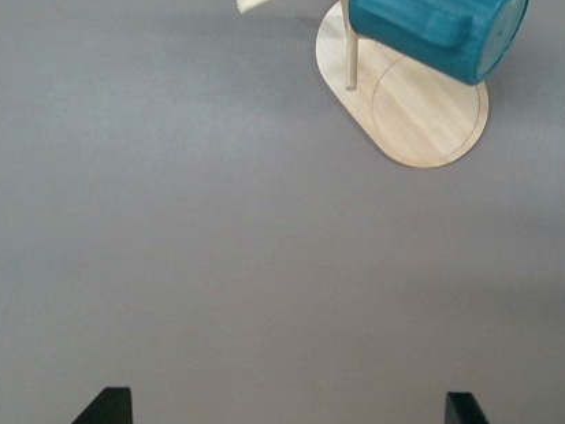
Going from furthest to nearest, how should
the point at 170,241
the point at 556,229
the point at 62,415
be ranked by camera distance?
the point at 62,415
the point at 170,241
the point at 556,229

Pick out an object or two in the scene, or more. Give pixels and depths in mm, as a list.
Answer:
- cup (435, 2): 315 mm

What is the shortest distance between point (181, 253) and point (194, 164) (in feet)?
0.356

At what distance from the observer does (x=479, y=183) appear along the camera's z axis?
591 mm

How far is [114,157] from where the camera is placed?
650mm

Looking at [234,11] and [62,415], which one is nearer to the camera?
[234,11]

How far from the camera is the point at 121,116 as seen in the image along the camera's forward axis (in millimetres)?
643

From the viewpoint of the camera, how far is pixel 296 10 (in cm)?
60.2

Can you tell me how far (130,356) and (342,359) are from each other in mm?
265

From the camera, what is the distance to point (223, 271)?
0.646 meters

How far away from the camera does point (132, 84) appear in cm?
63.7

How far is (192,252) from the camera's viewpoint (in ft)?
2.128

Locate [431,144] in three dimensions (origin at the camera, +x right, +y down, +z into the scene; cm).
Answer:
(16.8, -7.6, 58.8)

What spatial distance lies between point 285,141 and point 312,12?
0.483 ft

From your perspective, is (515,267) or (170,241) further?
(170,241)

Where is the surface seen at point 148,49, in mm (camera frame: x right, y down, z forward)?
(-154, -188, 630)

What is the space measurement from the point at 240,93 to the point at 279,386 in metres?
0.356

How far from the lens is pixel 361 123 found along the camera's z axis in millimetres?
597
